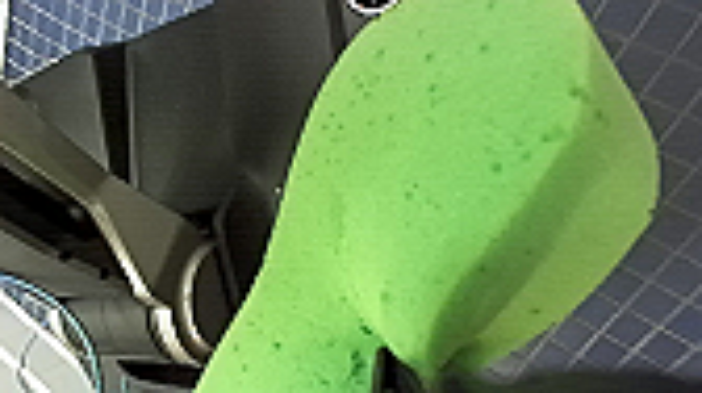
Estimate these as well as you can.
(1) Checking: how far is the point at (110,307) from my camera right now?
Solution: It's 32.6 centimeters away.
(2) Which is the closer of the two, the point at (110,265) or the point at (695,123)?
Solution: That's the point at (110,265).
(3) How far are the point at (48,94) and the point at (110,265) from each other?
Solution: Straight line: 34.3 centimeters.
(4) Identify the one closer to the camera: the point at (35,265) or the point at (48,94).
Solution: The nearer one is the point at (35,265).
